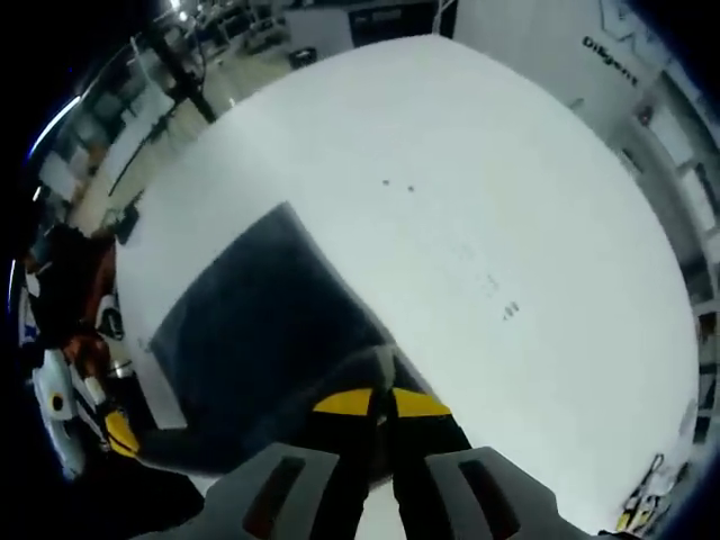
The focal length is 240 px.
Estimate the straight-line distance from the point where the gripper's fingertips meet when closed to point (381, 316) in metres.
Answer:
0.14

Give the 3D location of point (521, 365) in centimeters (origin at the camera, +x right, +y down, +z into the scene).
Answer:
(17.7, 10.0, 23.8)

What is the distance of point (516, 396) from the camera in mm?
229

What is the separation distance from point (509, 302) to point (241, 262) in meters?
0.35

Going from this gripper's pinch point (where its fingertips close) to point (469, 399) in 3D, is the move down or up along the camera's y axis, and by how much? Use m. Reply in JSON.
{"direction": "down", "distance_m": 0.079}

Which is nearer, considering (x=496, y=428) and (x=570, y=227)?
(x=496, y=428)

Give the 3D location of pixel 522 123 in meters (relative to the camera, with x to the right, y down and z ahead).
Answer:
(0.293, -0.314, 0.328)

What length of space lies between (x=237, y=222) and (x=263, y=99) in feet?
1.14

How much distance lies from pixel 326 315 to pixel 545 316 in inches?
10.68

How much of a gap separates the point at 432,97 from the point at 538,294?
39.4cm

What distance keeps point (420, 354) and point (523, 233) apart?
21.2cm

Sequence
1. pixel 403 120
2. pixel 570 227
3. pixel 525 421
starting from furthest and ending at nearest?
pixel 403 120, pixel 570 227, pixel 525 421

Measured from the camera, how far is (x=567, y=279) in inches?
10.08

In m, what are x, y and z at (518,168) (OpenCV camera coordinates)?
(0.229, -0.181, 0.301)

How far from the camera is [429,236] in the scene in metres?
0.28

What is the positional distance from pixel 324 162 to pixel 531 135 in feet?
1.27

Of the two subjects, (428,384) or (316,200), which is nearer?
(428,384)

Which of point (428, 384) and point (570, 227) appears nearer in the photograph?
point (428, 384)

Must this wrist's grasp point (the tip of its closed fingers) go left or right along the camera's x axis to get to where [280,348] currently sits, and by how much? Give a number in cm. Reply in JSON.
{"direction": "left", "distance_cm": 11.9}

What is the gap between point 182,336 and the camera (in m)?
0.27

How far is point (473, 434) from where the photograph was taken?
0.730 feet

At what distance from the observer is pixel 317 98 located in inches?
14.49

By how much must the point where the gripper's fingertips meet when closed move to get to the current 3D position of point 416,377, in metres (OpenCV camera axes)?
(0.035, 0.049, 0.117)

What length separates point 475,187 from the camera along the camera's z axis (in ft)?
0.97

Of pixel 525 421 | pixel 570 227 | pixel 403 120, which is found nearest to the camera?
pixel 525 421

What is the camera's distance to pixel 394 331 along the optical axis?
0.26 meters

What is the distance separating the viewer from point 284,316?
0.867ft
